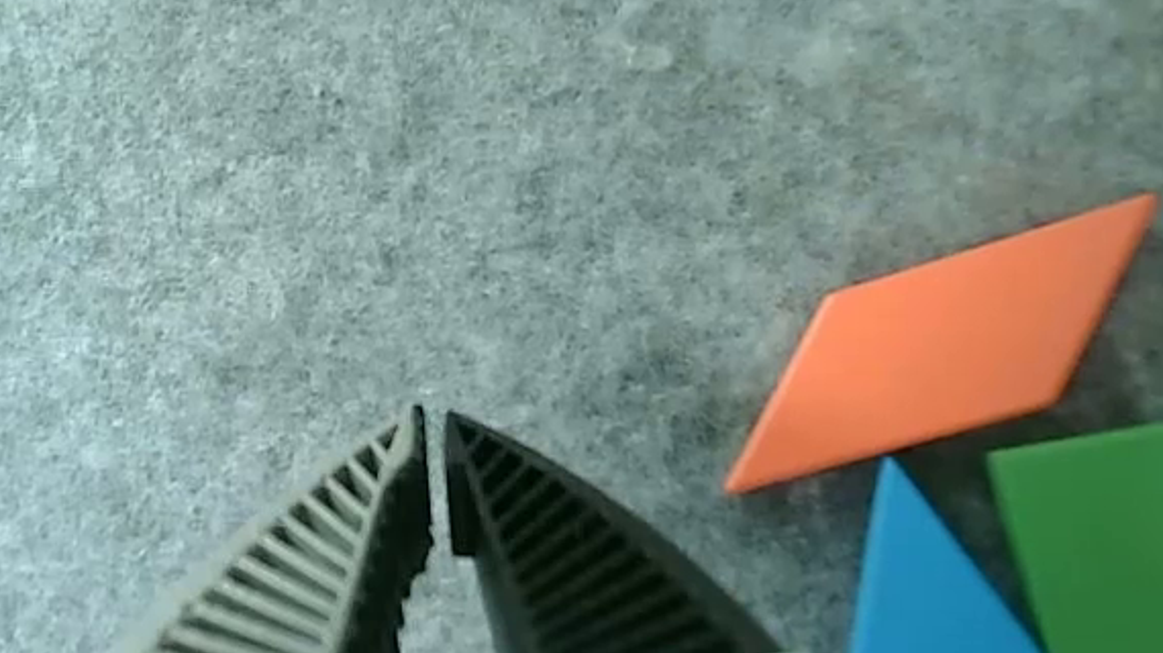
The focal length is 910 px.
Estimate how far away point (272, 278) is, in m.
0.186
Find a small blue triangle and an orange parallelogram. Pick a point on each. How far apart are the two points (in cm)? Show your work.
Small blue triangle: at (927, 611), depth ≈ 12.4 cm
Orange parallelogram: at (957, 339), depth ≈ 13.2 cm
Offset in the image plane ≈ 3.7 cm
Depth offset = 13.2 - 12.4 = 0.8 cm
Total distance = √(offset in the image plane² + depth offset²) = √(3.7² + 0.8²) = 3.8 cm
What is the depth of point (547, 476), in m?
0.111
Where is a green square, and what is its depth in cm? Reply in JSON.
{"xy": [1096, 558], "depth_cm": 12.4}
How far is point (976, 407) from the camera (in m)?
0.128
